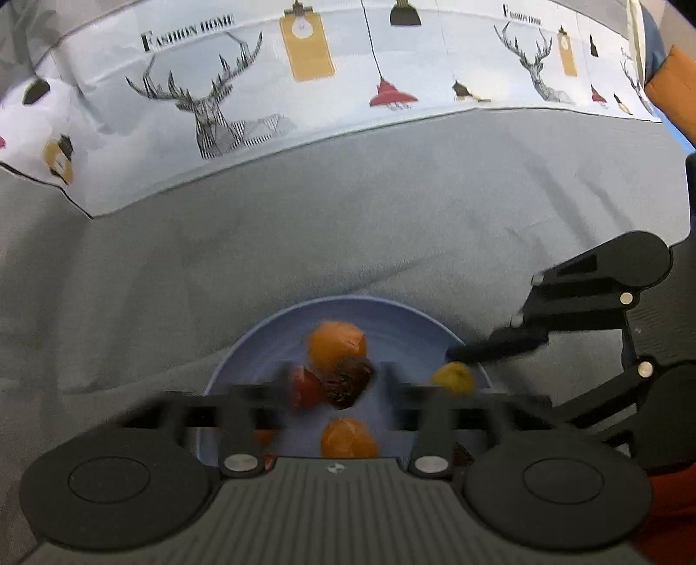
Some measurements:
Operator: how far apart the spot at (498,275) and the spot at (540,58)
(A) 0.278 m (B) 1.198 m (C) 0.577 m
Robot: (C) 0.577 m
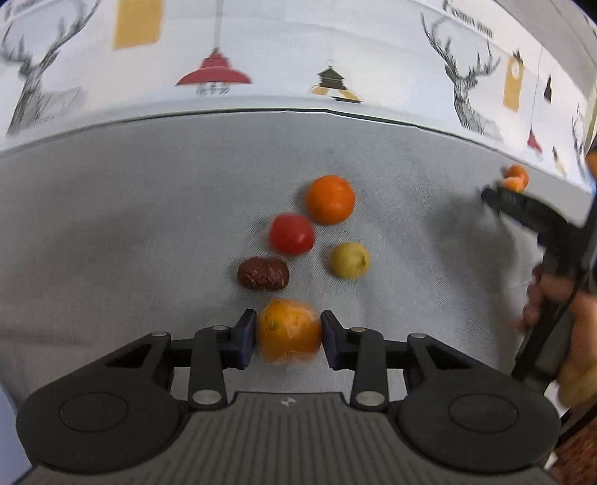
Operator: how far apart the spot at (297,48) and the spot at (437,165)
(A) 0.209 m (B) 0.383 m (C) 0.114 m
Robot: (A) 0.209 m
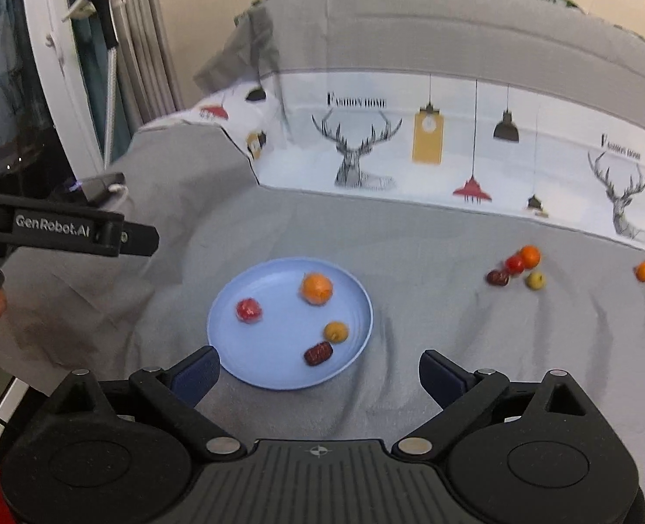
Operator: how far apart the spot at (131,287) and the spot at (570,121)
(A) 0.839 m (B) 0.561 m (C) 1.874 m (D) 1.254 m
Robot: (A) 0.839 m
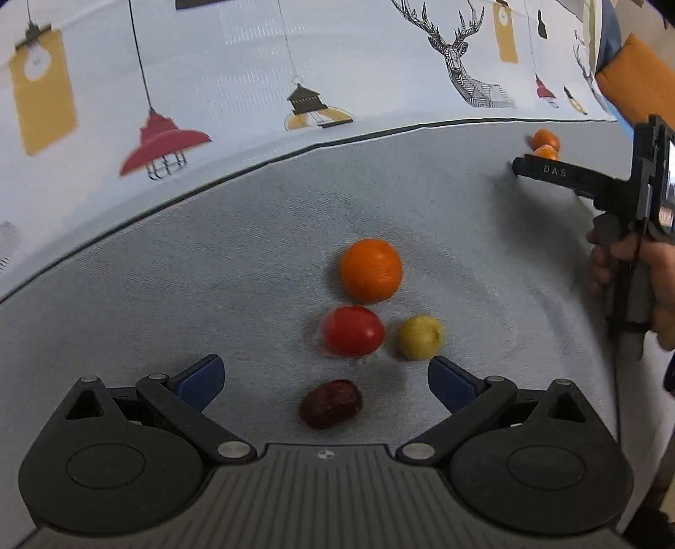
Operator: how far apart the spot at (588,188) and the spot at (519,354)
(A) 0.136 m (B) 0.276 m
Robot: (A) 0.136 m
